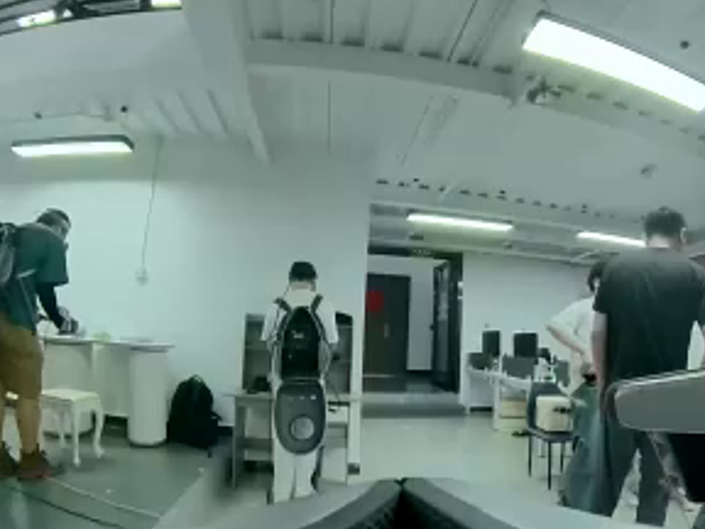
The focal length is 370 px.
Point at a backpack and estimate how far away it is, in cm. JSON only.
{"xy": [299, 348], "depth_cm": 210.5}
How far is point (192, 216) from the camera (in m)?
2.861
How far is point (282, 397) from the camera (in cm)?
198.8
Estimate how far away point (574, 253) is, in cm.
492.6
